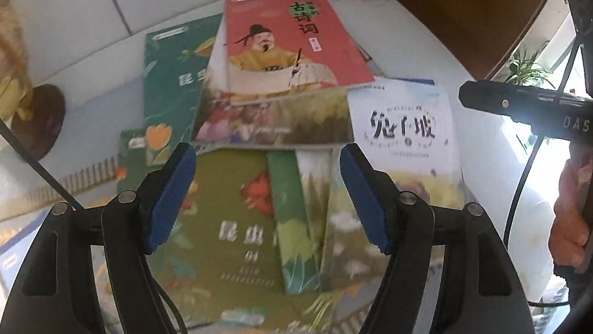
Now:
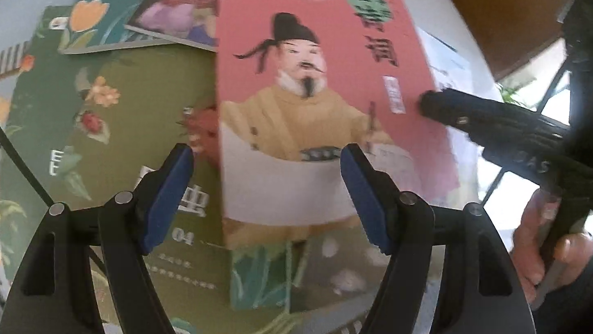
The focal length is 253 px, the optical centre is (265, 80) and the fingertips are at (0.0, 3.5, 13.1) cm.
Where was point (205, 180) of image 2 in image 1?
[260, 221]
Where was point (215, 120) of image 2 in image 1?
[261, 187]
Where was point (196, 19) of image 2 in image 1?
[233, 129]
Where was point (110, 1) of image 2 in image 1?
[172, 124]
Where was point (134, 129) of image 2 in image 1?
[212, 203]
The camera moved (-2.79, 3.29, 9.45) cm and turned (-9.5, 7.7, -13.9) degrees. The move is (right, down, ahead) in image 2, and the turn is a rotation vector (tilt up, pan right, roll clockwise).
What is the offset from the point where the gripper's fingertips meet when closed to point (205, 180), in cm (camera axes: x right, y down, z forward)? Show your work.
Match in image 1: (260, 221)
Lens distortion: too large to triangulate
Estimated depth ~ 12.3 cm
Right of the camera ~ -3.1 cm
Down from the camera ~ 5.2 cm
Offset = (right, down, depth) - fingertips = (-3.1, 5.2, 12.3) - (0.0, 3.5, 13.1) = (-3.1, 1.7, -0.8) cm
Between the fingers? maybe
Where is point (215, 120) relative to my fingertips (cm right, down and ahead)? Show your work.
Match in image 1: (261, 187)
Lens distortion: too large to triangulate
Estimated depth ~ 13.8 cm
Right of the camera = (x - centre x) * depth / focal length = (215 - 265) * 13.8 / 253 = -2.7 cm
Down from the camera = (y - centre y) * depth / focal length = (120 - 80) * 13.8 / 253 = 2.2 cm
Offset = (right, down, depth) - fingertips = (-2.7, 2.2, 13.8) - (0.0, 3.5, 13.1) = (-2.7, -1.3, 0.7) cm
Between the fingers? maybe
